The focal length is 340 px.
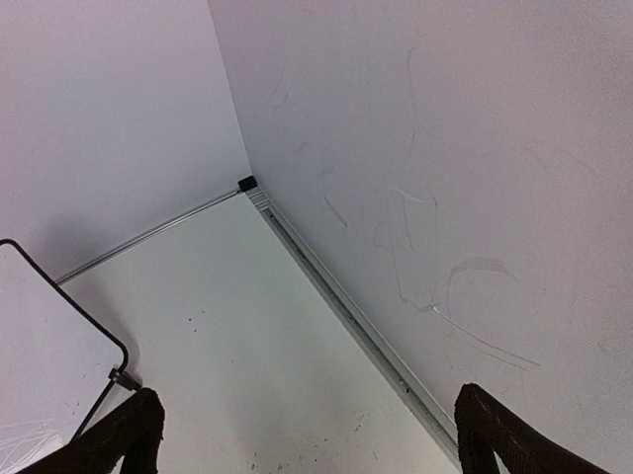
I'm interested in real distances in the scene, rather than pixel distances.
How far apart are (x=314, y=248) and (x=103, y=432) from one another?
0.38 metres

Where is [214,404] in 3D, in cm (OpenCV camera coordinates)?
(-9.9, 17.4, 31.7)

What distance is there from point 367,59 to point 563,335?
0.21 meters

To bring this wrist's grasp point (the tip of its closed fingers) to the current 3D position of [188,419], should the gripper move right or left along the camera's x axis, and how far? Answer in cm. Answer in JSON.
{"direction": "left", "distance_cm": 12.8}

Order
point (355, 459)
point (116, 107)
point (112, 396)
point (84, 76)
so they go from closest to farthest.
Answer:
point (355, 459)
point (112, 396)
point (84, 76)
point (116, 107)

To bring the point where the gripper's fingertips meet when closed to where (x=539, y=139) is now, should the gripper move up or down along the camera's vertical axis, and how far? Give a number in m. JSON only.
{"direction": "up", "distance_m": 0.094}

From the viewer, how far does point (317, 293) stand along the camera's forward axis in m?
0.40

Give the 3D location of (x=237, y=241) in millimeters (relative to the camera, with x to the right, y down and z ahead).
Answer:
(-103, 5, 489)

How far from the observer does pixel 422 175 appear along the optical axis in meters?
0.21

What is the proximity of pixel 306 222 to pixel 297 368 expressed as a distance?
181 mm

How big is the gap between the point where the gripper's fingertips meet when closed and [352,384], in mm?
245

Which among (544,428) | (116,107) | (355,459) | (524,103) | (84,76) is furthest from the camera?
(116,107)

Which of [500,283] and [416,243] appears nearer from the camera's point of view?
[500,283]

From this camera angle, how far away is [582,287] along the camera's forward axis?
0.13m

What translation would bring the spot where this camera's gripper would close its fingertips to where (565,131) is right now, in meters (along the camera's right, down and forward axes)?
(0.103, -0.095, 0.014)

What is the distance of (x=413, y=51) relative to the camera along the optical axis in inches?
6.55

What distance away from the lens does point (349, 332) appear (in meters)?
0.36

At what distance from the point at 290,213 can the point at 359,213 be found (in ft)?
0.62

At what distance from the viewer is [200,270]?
457mm

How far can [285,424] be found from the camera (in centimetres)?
29.5

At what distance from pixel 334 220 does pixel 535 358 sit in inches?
9.20

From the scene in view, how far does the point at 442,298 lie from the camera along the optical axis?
0.763ft

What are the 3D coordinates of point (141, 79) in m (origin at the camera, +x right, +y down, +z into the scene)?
(-0.250, -0.238, 0.431)

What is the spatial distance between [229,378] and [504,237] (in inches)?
11.74

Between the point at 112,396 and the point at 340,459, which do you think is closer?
the point at 340,459

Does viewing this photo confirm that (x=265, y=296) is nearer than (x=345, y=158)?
No

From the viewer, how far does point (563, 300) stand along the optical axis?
14.0 cm
